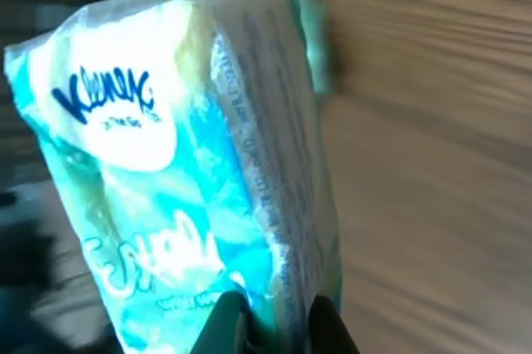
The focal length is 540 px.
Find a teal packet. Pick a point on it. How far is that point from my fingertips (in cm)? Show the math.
Where the fingertips would meet: at (290, 323), depth ~ 9.5 cm
Teal packet: at (160, 87), depth ~ 8.3 cm
Ahead = object depth - fingertip depth = 8.3 - 9.5 = -1.2 cm
Right of the fingertips ~ -2.0 cm
Down from the fingertips ~ -4.0 cm
Total distance = sqrt(ahead**2 + right**2 + down**2) = sqrt((-1.2)**2 + (-2.0)**2 + (-4.0)**2) = 4.6 cm
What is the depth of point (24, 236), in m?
3.193
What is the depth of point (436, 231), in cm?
28.9
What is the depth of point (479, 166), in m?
0.269
